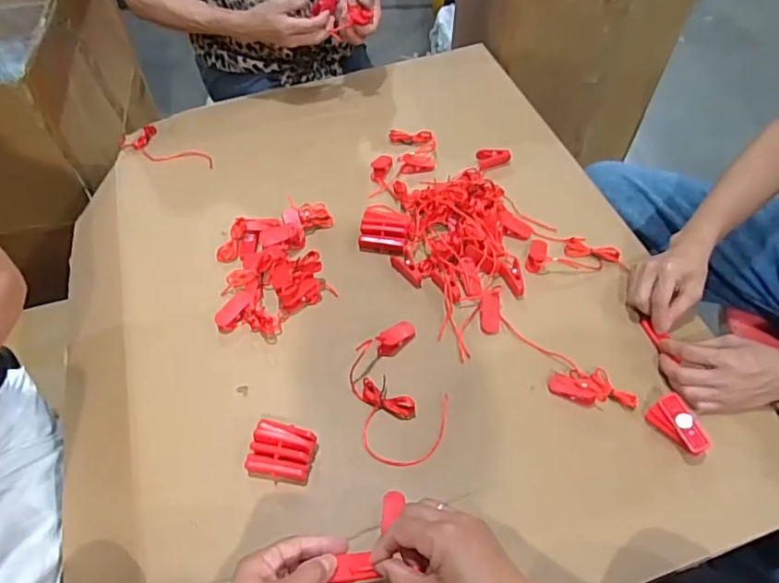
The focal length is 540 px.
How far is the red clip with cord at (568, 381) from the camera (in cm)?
58.4
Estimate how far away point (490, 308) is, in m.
0.619
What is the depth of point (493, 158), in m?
0.763
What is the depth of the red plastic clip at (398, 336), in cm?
59.9
